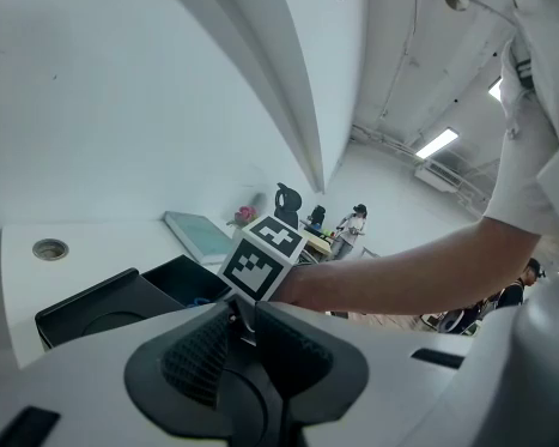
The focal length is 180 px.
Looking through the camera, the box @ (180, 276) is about 30 centimeters away.
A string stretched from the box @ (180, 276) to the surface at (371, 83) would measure 334 centimeters.
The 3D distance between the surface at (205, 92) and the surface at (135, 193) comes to 35 centimeters.
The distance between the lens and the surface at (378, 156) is 421 centimeters.
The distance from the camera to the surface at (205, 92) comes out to 41 centimeters.
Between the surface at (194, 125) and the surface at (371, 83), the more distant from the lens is the surface at (371, 83).
